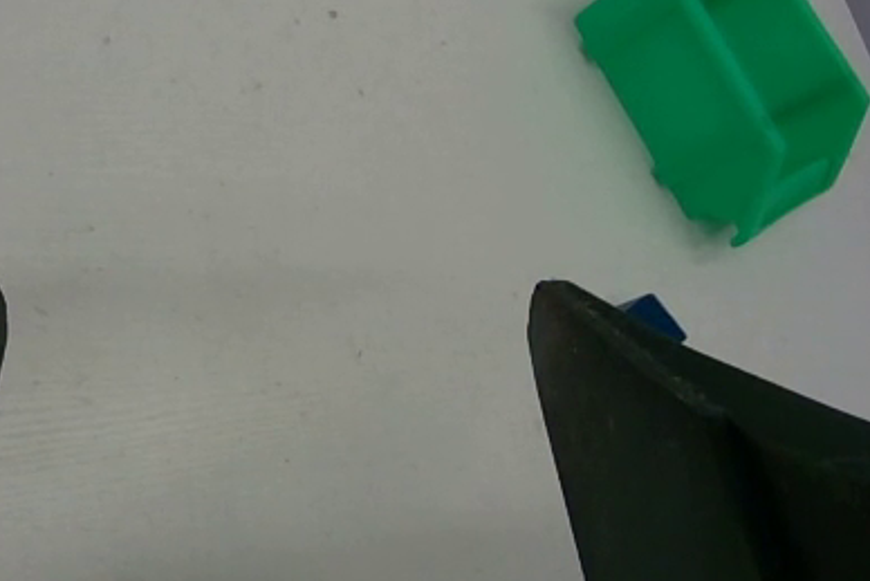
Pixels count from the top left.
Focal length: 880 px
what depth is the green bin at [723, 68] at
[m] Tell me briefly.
Seen from the camera, the green bin at [723, 68] lies at a depth of 0.49 metres.
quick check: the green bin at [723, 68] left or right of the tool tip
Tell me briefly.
In this image, the green bin at [723, 68] sits on the gripper's right.
